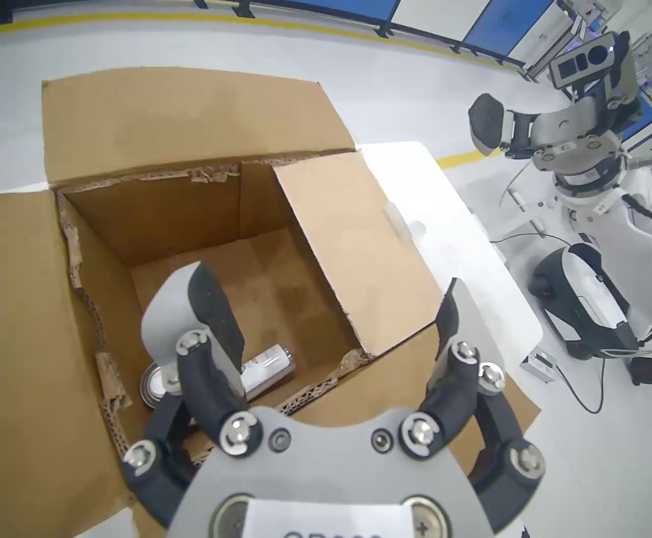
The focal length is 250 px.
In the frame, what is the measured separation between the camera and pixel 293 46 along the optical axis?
1.772m

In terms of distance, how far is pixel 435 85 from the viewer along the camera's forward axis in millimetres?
2406

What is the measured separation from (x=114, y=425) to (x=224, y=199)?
0.734ft

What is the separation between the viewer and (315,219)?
9.93 inches

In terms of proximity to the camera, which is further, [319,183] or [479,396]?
[319,183]

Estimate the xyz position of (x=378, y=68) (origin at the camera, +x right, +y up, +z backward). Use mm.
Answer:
(405, 1803, -2111)

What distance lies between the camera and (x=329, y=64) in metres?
1.854

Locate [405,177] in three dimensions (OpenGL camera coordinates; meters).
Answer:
(0.175, 0.219, -0.578)

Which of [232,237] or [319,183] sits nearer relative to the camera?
[319,183]

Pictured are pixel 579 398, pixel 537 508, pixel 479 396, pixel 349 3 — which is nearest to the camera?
pixel 479 396

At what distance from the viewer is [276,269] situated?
37.1 cm

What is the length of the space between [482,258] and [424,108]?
2.152 metres

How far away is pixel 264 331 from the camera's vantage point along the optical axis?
0.330 m

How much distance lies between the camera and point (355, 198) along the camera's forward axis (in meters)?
0.281

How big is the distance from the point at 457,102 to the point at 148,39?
2.666 metres

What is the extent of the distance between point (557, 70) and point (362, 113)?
179.1 cm

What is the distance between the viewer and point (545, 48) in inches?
135.16

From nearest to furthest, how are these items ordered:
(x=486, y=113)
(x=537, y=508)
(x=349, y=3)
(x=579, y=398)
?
1. (x=486, y=113)
2. (x=537, y=508)
3. (x=579, y=398)
4. (x=349, y=3)

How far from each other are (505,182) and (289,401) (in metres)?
2.663

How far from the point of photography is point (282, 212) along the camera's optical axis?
0.356 meters

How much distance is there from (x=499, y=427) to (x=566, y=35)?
241.41 inches

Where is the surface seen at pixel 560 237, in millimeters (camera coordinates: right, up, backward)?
(1972, 272, -2004)

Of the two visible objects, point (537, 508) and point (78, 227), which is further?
point (537, 508)
